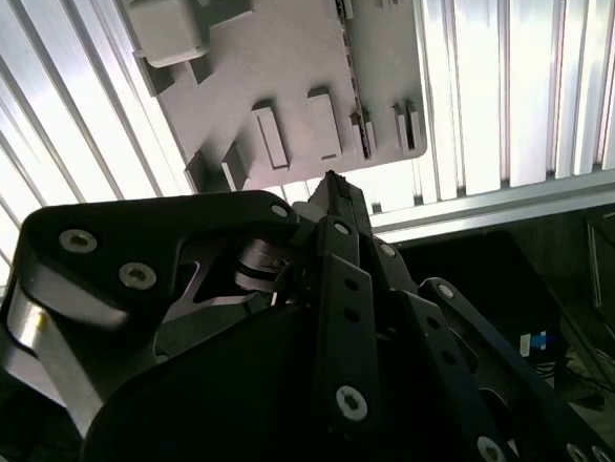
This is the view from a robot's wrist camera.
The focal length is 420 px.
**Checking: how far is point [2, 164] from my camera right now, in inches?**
15.2 in

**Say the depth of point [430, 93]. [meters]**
0.337 m

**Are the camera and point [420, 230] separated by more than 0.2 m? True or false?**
true

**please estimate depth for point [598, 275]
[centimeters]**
131.7 cm

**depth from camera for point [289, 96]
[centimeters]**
33.6 cm

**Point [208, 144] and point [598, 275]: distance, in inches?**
55.7 in

